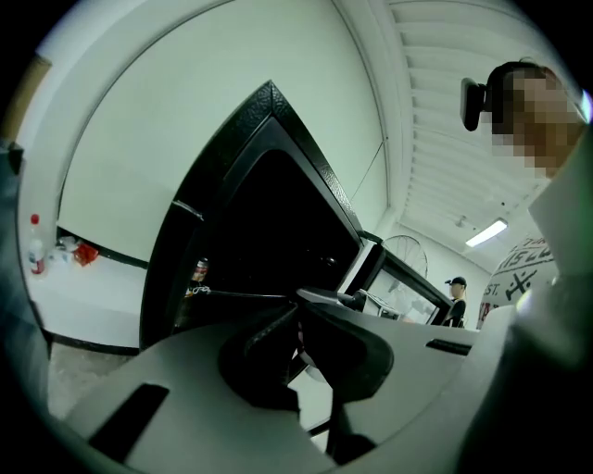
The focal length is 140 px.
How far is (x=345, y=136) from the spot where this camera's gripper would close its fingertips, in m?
1.181

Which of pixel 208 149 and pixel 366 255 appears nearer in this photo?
pixel 208 149

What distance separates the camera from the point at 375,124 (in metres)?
1.094

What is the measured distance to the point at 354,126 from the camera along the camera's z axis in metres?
0.909

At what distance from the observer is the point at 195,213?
8.1cm

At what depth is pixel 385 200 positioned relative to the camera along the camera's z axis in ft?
7.684

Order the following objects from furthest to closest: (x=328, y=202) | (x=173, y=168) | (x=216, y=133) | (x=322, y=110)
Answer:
(x=322, y=110) → (x=173, y=168) → (x=328, y=202) → (x=216, y=133)

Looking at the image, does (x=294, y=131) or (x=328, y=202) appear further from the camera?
(x=328, y=202)

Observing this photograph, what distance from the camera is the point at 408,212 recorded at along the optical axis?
2738 mm

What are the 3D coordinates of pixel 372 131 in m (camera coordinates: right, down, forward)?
(0.739, -1.036, 1.103)

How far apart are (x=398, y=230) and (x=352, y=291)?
11.593ft

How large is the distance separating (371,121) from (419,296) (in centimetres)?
150.4

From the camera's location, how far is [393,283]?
0.324m

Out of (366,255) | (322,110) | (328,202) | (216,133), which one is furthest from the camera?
(322,110)

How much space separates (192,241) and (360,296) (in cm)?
23.9

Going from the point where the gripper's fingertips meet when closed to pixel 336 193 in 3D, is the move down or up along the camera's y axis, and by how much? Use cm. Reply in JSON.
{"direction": "up", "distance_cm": 10.8}

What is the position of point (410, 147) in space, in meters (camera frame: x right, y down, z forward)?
(1.490, -1.173, 1.372)

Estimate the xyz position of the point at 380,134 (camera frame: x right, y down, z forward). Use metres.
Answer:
(0.929, -1.140, 1.232)

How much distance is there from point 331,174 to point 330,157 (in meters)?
0.909

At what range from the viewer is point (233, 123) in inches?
2.80

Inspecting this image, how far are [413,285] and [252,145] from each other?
463 mm

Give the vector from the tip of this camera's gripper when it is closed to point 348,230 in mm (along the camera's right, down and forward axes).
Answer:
(83, -62, 130)

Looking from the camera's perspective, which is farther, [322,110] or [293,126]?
[322,110]

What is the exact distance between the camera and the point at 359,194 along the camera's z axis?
144.4 cm

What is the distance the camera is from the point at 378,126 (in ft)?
3.740

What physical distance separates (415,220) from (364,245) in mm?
3591

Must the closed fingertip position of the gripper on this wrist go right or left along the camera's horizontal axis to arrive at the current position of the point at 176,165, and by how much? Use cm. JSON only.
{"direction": "left", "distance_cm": 45.8}
